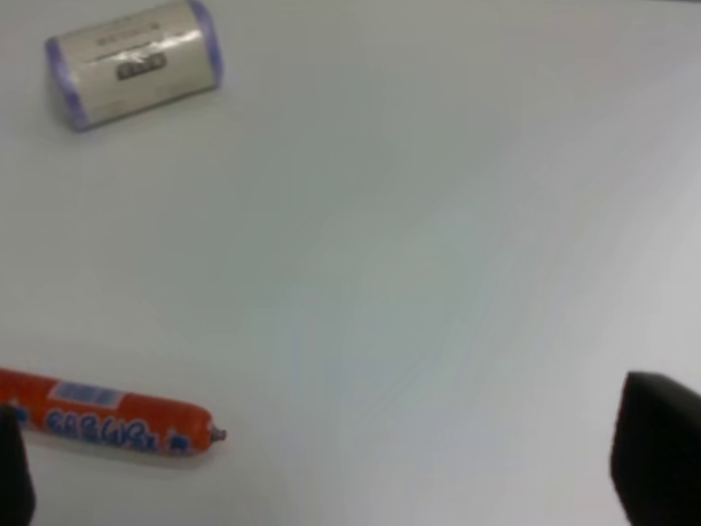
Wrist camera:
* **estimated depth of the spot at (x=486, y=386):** 38.9 cm
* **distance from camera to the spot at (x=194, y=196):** 47.9 cm
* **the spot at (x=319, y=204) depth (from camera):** 47.0 cm
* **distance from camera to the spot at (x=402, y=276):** 43.3 cm
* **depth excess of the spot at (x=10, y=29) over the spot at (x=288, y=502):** 23.6 cm
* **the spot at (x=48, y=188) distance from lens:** 48.9 cm
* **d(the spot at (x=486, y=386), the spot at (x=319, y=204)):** 16.6 cm
